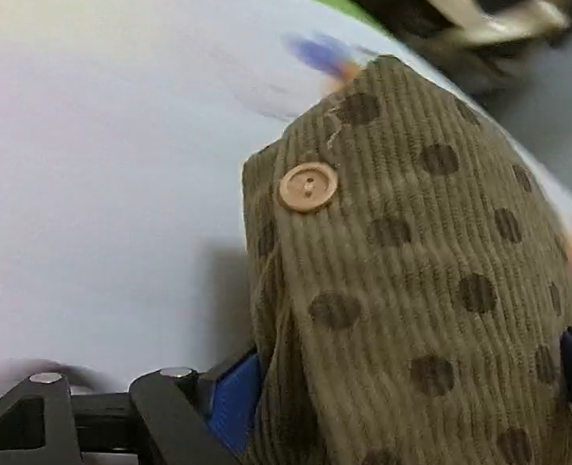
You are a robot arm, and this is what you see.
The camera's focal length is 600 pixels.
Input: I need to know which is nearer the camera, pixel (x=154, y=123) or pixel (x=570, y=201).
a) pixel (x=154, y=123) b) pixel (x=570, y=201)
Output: a
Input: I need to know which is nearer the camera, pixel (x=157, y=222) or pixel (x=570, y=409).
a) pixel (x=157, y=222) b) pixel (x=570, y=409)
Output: b
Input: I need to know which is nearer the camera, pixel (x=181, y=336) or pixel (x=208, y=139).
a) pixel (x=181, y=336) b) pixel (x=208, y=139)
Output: a
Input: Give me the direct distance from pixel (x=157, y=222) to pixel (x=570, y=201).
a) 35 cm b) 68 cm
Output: a
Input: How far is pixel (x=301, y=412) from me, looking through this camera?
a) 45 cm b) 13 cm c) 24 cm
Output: b
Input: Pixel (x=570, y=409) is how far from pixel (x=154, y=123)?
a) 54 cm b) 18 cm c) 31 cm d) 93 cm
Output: b
